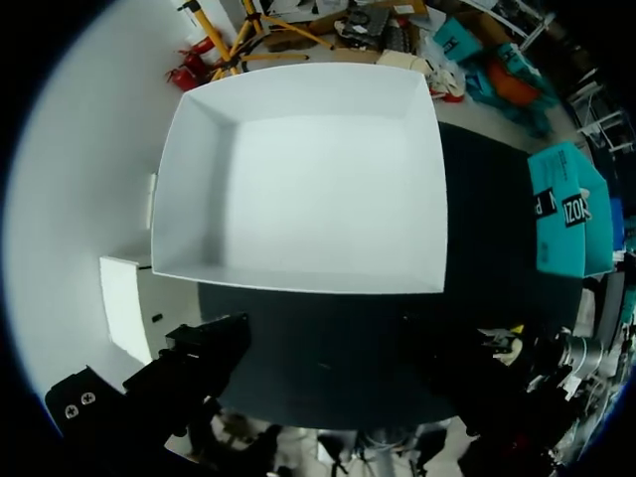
(1) How much more distant from the viewpoint is the spot at (348, 370) than the spot at (302, 285)? (Unit: millimeters)
Solution: around 105 millimetres
(2) What distance separates the spot at (220, 401) from the camera? (Unit: millimeters)
Solution: around 368 millimetres
(3) What's the z-distance of the spot at (296, 227) from the camera? (Unit: millimeters)
Solution: around 351 millimetres
(4) the depth at the spot at (344, 408)? (Unit: millimeters)
Solution: around 343 millimetres
(5) How far do you reckon the spot at (220, 401) is from the spot at (302, 285)? (Unit: millimeters)
Solution: around 441 millimetres
